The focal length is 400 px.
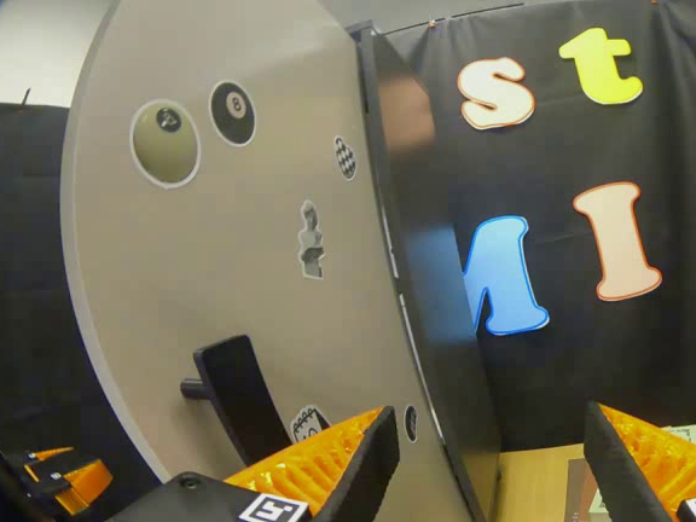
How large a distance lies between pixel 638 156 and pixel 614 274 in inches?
14.24

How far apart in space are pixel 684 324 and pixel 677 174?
0.444 meters

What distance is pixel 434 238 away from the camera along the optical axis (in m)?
0.571

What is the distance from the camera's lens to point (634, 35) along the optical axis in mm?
728

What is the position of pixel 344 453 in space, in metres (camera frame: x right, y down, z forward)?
(-0.007, 0.073, 0.118)

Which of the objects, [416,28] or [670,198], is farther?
[416,28]

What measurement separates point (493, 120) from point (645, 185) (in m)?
0.445

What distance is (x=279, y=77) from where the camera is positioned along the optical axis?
290mm

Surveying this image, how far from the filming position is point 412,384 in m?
0.417

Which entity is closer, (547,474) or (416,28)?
(547,474)

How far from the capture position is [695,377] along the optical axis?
0.615 meters

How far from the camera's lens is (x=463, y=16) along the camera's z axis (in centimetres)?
97.7

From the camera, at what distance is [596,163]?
0.779 metres

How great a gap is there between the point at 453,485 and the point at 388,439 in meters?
0.399

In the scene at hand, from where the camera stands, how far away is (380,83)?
44.0cm

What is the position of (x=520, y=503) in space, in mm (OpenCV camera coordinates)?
(275, 543, 557)

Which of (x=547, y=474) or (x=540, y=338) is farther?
(x=540, y=338)
